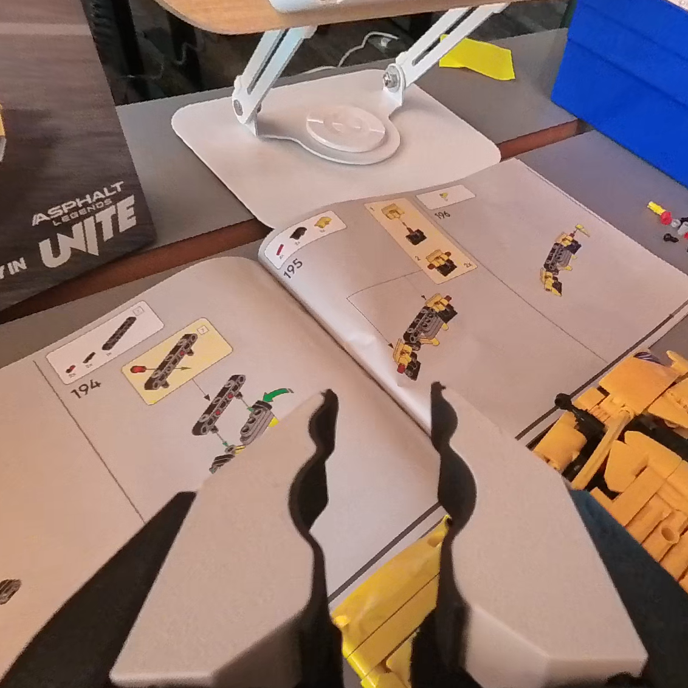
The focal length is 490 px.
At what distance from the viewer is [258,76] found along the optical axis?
0.363m

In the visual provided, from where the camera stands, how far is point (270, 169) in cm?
39.0

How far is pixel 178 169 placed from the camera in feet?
1.259

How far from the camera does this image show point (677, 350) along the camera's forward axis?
1.005 ft

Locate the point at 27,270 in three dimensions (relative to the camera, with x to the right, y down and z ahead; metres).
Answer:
(-0.158, -0.030, 0.278)

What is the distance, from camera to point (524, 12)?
233.7 cm

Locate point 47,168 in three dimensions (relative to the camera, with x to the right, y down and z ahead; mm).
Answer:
(-136, -75, 264)

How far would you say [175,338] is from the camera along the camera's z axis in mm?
262

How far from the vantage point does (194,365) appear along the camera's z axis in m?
0.252

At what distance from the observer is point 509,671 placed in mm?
58

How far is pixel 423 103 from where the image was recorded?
481 mm

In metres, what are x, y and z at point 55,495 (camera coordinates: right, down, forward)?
(-0.121, 0.068, 0.211)
